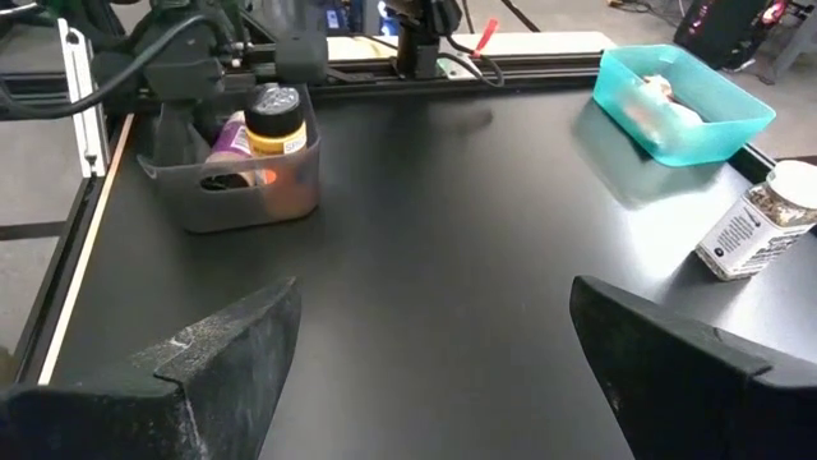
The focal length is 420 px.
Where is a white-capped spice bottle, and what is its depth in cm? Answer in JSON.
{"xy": [770, 217], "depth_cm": 33.1}
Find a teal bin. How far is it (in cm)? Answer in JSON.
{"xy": [682, 142], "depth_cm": 47.0}
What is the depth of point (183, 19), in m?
0.30
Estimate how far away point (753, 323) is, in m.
0.35
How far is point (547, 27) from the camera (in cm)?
283.5
